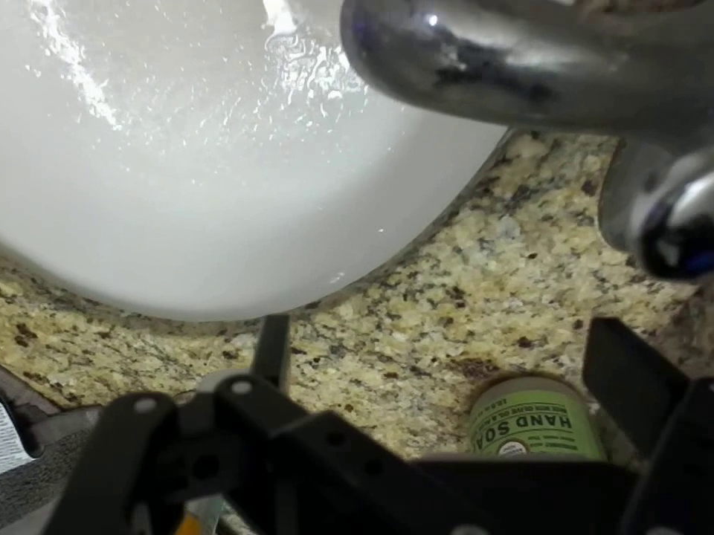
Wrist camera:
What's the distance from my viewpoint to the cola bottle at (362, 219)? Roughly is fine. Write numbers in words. Not found
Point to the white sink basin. (175, 222)
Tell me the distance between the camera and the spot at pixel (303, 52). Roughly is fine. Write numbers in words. Twenty-four centimetres
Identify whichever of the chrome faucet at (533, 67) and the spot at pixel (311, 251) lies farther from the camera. The spot at pixel (311, 251)
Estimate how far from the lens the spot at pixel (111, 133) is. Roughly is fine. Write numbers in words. Twenty-seven centimetres
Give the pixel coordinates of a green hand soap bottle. (535, 420)
